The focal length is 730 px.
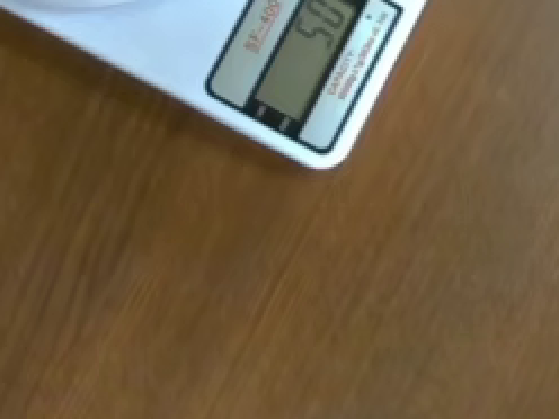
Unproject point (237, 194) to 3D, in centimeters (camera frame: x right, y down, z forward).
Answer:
(-1.7, -0.6, 30.4)

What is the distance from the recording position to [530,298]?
30.7cm

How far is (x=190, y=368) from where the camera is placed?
0.994ft

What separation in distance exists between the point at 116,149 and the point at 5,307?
0.253 feet

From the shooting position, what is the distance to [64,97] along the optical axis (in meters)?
0.303

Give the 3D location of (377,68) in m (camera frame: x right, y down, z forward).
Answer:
(0.040, -0.057, 0.290)

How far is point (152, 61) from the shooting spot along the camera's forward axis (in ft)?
0.921

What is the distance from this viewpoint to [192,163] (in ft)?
0.998

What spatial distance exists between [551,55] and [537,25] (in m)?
0.014

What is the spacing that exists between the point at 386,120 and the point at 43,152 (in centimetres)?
14.2

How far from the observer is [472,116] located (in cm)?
30.7

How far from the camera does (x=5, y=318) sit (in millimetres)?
302

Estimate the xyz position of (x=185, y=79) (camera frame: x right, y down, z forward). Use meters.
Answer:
(-0.036, -0.050, 0.282)

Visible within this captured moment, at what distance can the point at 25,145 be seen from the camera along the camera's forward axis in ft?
0.994

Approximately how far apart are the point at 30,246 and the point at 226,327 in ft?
0.282

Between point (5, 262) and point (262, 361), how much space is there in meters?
0.111

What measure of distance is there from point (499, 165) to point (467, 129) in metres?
0.020

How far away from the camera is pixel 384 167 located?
0.306 metres
